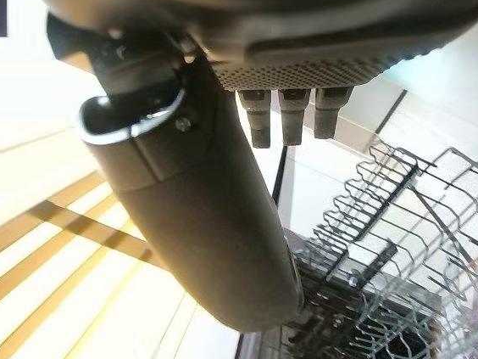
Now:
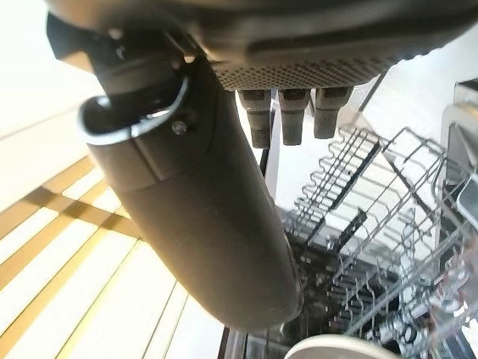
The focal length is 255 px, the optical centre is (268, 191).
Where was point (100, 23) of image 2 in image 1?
on the gripper
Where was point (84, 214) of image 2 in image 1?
[87, 231]
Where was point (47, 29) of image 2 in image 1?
on the gripper
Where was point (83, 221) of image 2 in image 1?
[85, 238]
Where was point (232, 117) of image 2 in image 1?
on the gripper
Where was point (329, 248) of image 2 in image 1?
[351, 284]
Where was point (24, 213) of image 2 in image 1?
[26, 226]
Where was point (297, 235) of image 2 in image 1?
[315, 267]
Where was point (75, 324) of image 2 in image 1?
[64, 352]
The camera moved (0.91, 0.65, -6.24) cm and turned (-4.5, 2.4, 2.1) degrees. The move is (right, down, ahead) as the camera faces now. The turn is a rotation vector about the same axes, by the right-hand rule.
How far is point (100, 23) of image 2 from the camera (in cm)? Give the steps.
In image 1: it moves with the camera, so can't triangulate
Estimated depth: about 4.5 cm
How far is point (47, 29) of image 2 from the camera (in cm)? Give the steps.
In image 1: it moves with the camera, so can't triangulate
Estimated depth: about 4.6 cm
